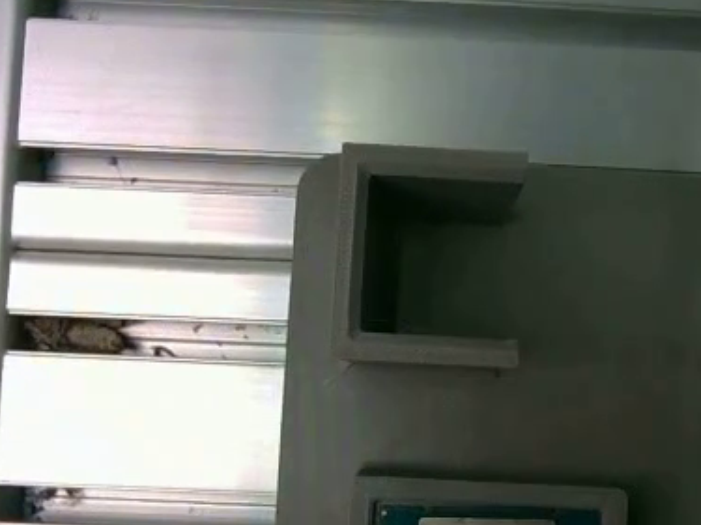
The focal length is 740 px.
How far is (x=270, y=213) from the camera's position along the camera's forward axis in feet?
0.590

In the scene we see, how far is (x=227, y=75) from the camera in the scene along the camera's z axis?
185 mm

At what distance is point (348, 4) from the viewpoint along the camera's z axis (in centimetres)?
18.5

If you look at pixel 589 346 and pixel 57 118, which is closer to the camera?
pixel 589 346

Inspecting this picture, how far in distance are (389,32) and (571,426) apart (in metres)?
0.103

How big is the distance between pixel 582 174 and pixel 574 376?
47 mm

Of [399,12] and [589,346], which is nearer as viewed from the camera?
[589,346]

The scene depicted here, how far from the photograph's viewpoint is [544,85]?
0.176 metres

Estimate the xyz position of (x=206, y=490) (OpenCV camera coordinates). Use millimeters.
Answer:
(-33, 53, 173)

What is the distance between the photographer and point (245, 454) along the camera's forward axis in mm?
173

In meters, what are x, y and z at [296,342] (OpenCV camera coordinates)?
(-0.012, 0.018, 0.169)

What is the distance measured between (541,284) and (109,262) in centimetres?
10.1

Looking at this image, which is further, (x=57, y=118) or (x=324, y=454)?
(x=57, y=118)

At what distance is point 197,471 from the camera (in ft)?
0.569

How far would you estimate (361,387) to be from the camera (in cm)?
16.6

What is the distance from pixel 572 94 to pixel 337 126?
57mm

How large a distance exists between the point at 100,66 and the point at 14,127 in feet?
0.083

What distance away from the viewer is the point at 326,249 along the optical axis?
17.1 cm

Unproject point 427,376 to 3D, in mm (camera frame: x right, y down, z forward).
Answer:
(17, 26, 165)

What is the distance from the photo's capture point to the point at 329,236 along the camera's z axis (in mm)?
171

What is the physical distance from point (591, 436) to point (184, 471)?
0.094 metres
